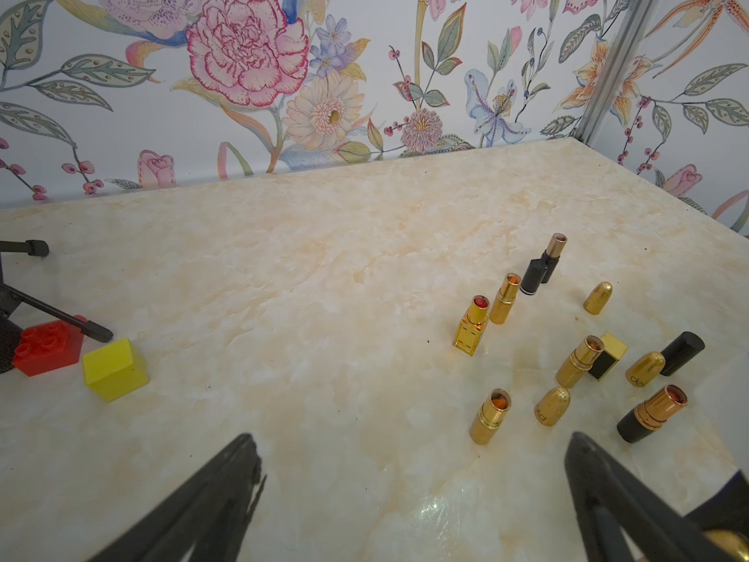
Right now, the black cap at x=684, y=348 is 34 cm from the gripper tips.
The sideways correction needed to align the end effector with the gold lipstick at x=506, y=297 is 10 cm to the right.
The remaining forward travel before the fingers are even with the gold lipstick at x=506, y=297 is 22 cm.
